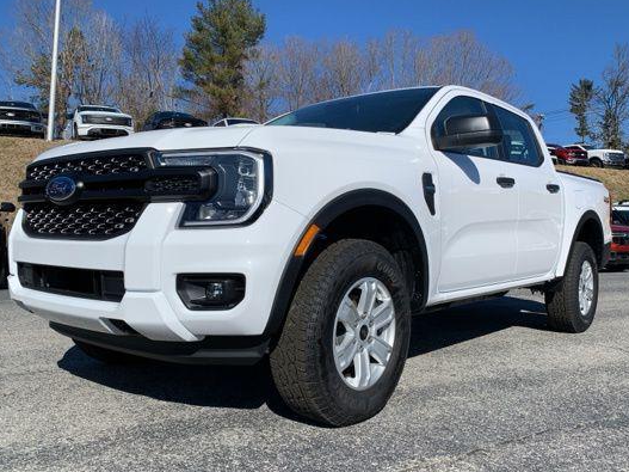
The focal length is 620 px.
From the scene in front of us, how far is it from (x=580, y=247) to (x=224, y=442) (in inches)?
158

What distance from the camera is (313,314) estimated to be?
2.67 m

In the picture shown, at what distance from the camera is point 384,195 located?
3176mm

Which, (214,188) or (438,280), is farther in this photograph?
(438,280)

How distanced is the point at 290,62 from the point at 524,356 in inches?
1568

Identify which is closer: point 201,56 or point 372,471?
point 372,471

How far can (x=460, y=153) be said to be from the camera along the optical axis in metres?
3.97

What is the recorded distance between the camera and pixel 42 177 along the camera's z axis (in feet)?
10.5

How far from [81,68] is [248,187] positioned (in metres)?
38.6

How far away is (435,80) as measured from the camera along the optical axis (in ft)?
133

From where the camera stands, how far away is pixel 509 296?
817 centimetres

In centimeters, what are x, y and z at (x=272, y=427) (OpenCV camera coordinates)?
(-20, 91, 293)

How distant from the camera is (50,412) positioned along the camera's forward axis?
3.13 m

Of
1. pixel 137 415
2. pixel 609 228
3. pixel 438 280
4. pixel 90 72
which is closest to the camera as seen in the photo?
pixel 137 415

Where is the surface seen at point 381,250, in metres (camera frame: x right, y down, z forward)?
(0.34, 0.07, 3.14)

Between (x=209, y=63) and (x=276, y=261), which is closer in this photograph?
(x=276, y=261)

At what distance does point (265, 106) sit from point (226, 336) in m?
39.4

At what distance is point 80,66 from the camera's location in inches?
1463

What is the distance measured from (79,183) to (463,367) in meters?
2.72

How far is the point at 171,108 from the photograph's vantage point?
4133 centimetres

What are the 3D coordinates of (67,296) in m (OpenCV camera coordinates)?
(-1.17, 0.29, 2.92)

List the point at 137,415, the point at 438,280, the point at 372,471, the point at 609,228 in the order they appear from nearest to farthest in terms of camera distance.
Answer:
the point at 372,471 → the point at 137,415 → the point at 438,280 → the point at 609,228

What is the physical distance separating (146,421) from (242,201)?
124 centimetres
